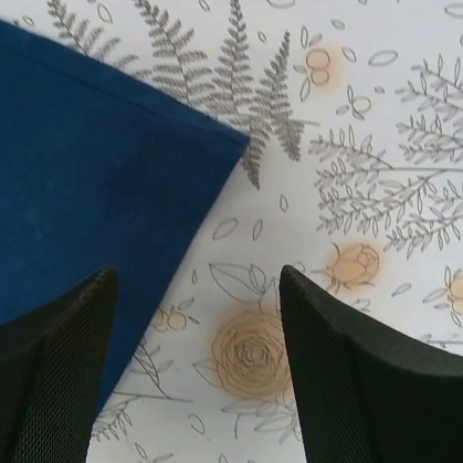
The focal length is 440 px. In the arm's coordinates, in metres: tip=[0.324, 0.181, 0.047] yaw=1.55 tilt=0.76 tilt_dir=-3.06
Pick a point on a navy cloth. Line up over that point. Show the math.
Navy cloth: at (14, 166)
Where the gripper would land: (205, 255)
Error right in the picture ≈ -0.078 m
Error up in the picture ≈ 0.037 m
Picture right, in the arm's axes = (cos(yaw), sin(yaw)) = (cos(1.55), sin(1.55)) = (0.021, 1.000)
Picture up, in the arm's axes = (-sin(yaw), cos(yaw)) = (-1.000, 0.021)
Move = error right × picture right + error up × picture up = -0.078 × (0.021, 1.000) + 0.037 × (-1.000, 0.021) = (-0.039, -0.077) m
Goal = tip + move = (0.324, 0.181) + (-0.039, -0.077) = (0.285, 0.104) m
Distance to move = √((-0.039)² + (-0.077)²) = 0.086 m
Lined up before the move (within 0.02 m)? 0.086 ≥ 0.02, so no
